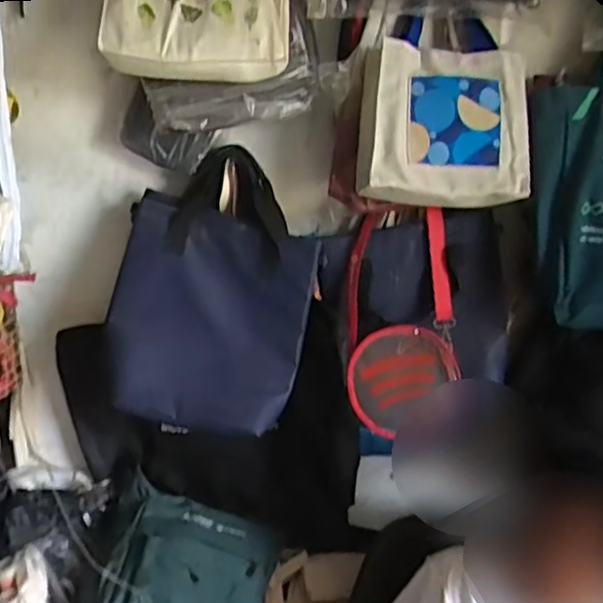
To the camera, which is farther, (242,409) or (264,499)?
(264,499)

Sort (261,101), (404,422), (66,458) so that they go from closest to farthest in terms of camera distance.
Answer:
1. (261,101)
2. (404,422)
3. (66,458)

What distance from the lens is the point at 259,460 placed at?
4.400 ft

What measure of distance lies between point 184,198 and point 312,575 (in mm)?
868

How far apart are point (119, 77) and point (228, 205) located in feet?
0.954

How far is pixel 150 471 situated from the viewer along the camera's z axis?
4.370 ft

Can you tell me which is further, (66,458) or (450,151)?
(66,458)

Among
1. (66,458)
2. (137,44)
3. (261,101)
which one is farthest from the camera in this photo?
(66,458)

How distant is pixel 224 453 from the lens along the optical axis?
4.442ft

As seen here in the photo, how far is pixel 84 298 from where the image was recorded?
126.2 cm

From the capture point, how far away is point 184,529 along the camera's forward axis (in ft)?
4.175

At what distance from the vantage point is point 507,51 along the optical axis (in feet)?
3.367

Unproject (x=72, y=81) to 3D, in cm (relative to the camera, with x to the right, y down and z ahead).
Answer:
(-40.2, -38.6, 111.1)

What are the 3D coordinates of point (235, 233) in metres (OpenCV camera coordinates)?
(-0.122, -0.126, 1.172)

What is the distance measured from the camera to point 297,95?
1.074 m

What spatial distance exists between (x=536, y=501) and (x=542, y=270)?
1.326 feet

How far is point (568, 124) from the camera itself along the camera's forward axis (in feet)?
3.403

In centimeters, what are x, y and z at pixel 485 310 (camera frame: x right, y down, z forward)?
(34.8, 1.7, 119.7)

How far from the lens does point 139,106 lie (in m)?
1.118

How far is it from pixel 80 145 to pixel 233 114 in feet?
0.999

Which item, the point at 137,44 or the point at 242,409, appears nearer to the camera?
the point at 137,44

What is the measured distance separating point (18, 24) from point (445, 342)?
912mm

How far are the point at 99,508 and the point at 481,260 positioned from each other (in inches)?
36.52
